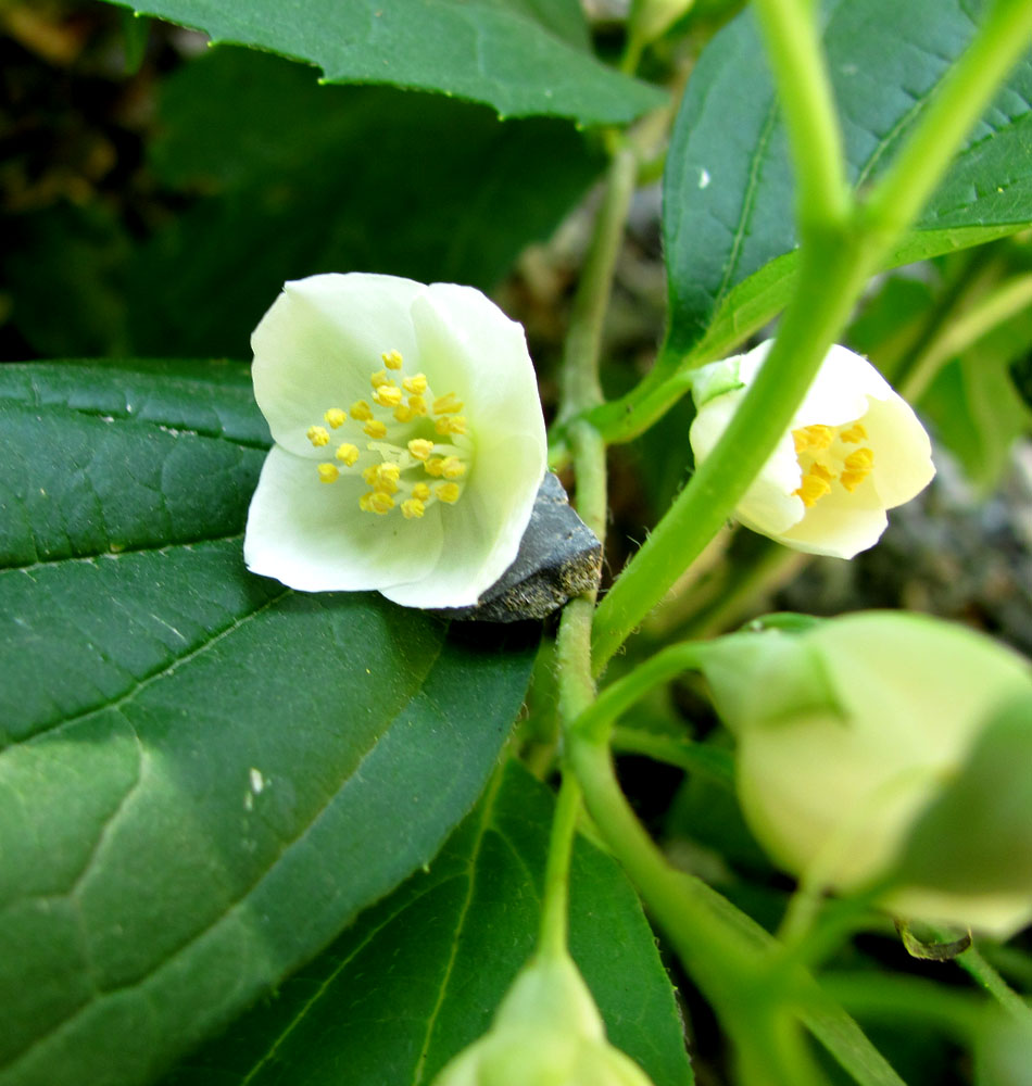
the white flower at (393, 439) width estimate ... 2.6 centimeters
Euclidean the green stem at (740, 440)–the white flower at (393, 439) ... 3.8 centimeters
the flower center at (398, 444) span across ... 1.2 centimeters
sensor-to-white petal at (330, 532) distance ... 12.9 centimeters
